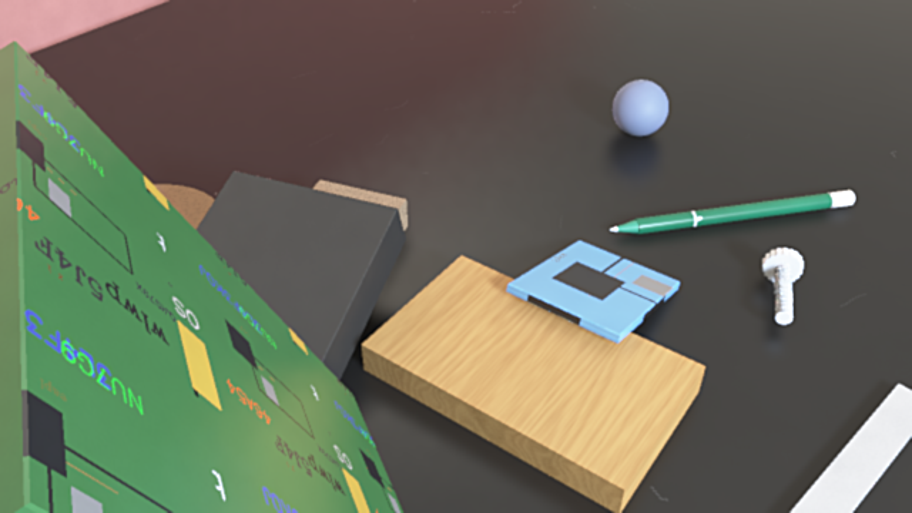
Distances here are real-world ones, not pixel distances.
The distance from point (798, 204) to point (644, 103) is 0.111 m.
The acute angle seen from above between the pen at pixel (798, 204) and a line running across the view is 12°.
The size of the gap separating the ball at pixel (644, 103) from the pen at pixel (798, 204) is 0.080 m.
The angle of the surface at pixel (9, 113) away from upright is 68°.
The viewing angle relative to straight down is 50°.
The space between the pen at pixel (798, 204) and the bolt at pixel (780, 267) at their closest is 0.042 m.
